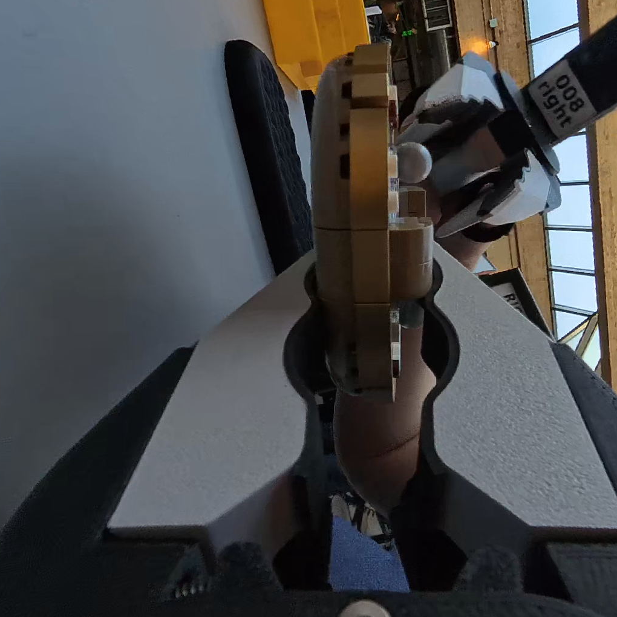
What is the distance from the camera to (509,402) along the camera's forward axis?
0.08m

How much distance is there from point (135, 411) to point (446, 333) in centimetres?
5.8

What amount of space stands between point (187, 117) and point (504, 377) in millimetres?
195

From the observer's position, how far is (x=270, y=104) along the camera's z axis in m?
0.32

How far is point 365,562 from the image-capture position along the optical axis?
33.6cm

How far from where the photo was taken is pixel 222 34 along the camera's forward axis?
1.041 feet

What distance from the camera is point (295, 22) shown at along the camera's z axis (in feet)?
1.68

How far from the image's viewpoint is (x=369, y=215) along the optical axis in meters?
0.10

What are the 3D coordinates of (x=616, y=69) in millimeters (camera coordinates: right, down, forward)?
(181, -140, 254)

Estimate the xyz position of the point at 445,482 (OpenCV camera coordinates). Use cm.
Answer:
(2.0, 2.5, 6.9)

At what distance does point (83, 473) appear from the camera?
3.05 inches

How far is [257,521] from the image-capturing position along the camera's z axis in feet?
0.23

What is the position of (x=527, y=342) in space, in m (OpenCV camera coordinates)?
(0.043, 0.006, 0.089)

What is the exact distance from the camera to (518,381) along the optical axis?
8.1cm
